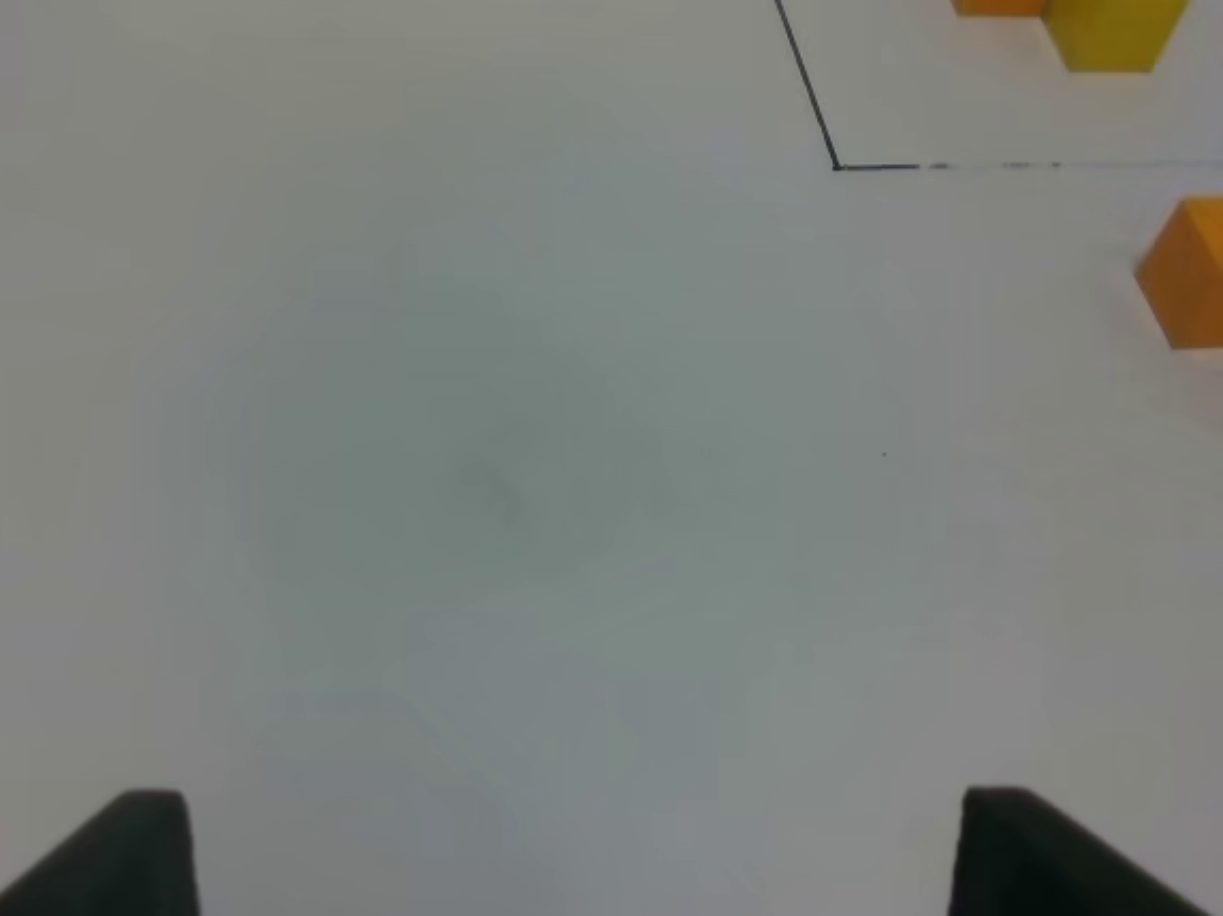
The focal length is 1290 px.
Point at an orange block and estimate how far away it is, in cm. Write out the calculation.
Pixel: (1183, 267)
Opposite edges: (1179, 206), (1179, 346)
Size in the image = 346 − 206 = 140 px
Real size ≈ 5.0 cm
Depth = focal length × real size ÷ size in the image = 1290 × 5.0 ÷ 140 = 46.1 cm
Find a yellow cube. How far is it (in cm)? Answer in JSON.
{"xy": [1102, 33], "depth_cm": 54.6}
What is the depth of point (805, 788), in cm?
36.1
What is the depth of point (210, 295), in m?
0.45
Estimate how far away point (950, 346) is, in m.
0.46
